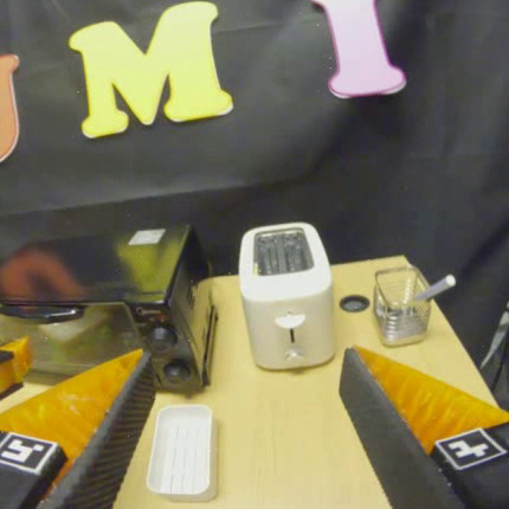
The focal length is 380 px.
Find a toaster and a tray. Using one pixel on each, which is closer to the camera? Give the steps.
Toaster: at (285, 294), depth ≈ 45.4 cm
Tray: at (184, 449), depth ≈ 37.5 cm
Depths: 37.5 < 45.4
Answer: tray
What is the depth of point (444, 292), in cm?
86.0
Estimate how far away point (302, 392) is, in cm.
45.5
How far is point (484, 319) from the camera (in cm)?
87.9
